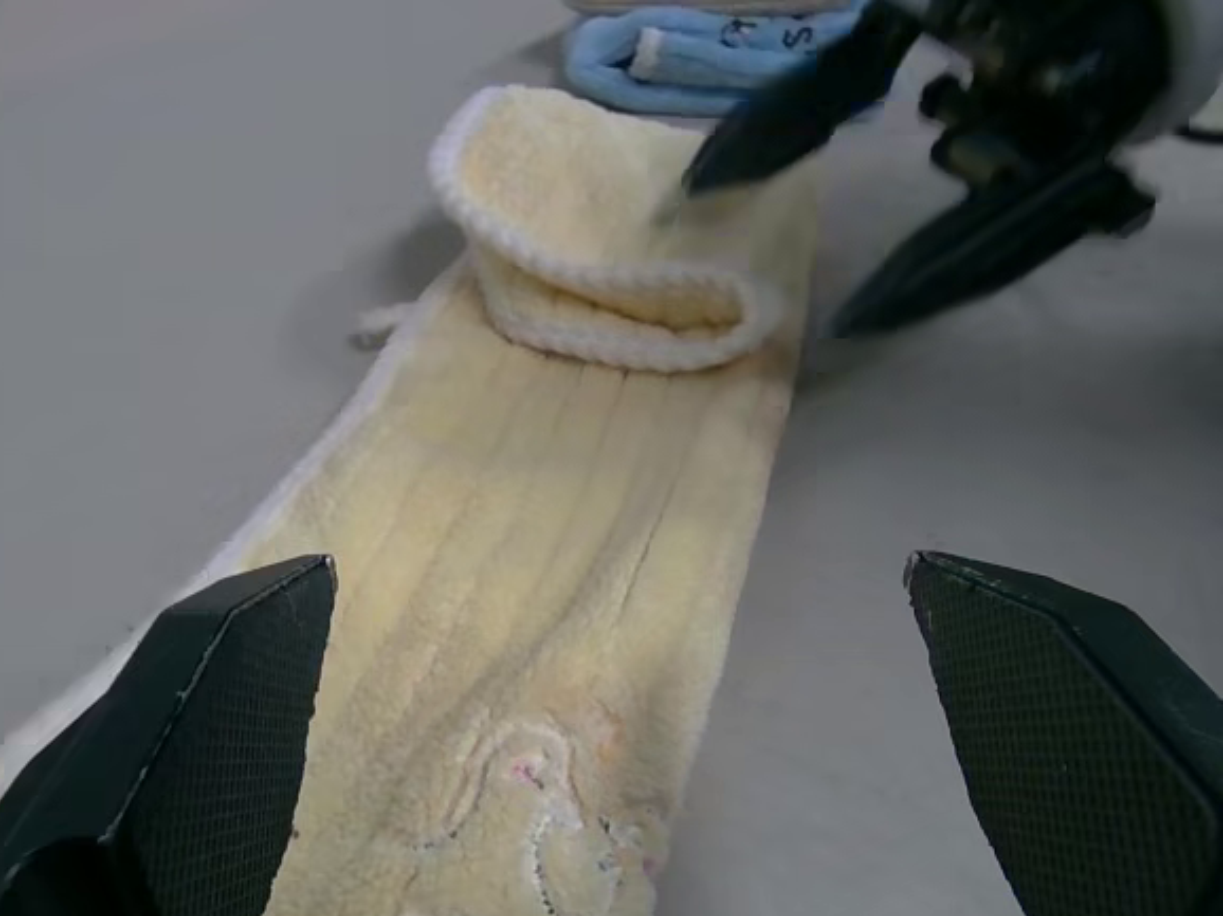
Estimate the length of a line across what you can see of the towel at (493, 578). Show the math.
True size: about 10.9 cm
Edges: (257, 512), (726, 643)
Apparent size = sqrt((726 - 257)^2 + (643 - 512)^2) = 487 px
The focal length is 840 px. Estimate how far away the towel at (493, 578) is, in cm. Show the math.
Distance from the camera = focal length * true size / apparent size = 840 * 10.9 / 487 = 18.8 cm
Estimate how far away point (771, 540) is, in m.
0.20
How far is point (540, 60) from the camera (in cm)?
45.9
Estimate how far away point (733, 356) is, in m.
0.24
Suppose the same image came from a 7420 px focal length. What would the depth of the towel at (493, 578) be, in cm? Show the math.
Distance from the camera = focal length * true size / apparent size = 7420 * 10.9 / 487 = 166.1 cm
